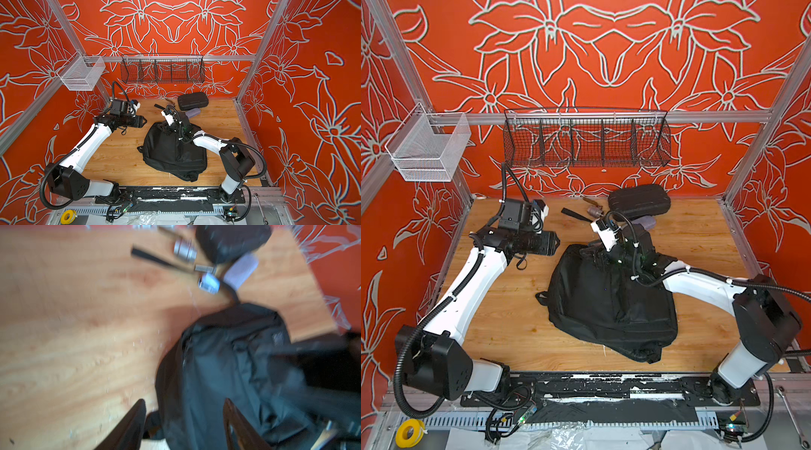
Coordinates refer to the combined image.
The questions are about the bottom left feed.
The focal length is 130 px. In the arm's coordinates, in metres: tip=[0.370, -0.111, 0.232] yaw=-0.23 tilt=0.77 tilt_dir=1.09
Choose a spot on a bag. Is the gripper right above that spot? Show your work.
Bag: pixel (224, 361)
Going straight down, the gripper lands at: (160, 384)
Gap right in the image ≈ 0.161 m
Gap up in the image ≈ 0.048 m
Image right, in the arm's axes = (cos(yaw), sin(yaw)) = (cos(-0.23), sin(-0.23)) = (0.974, -0.228)
Image up, in the arm's axes = (-sin(yaw), cos(yaw)) = (0.228, 0.974)
Move = gap right · image right + gap up · image up = 0.161 · (0.974, -0.228) + 0.048 · (0.228, 0.974) = (0.168, 0.010) m
New position = tip + move = (0.370, -0.111) + (0.168, 0.010) = (0.538, -0.101) m
Distance to move = √(0.168² + 0.010²) = 0.168 m
Lined up (within 0.02 m)? 0.168 ≥ 0.02, so no
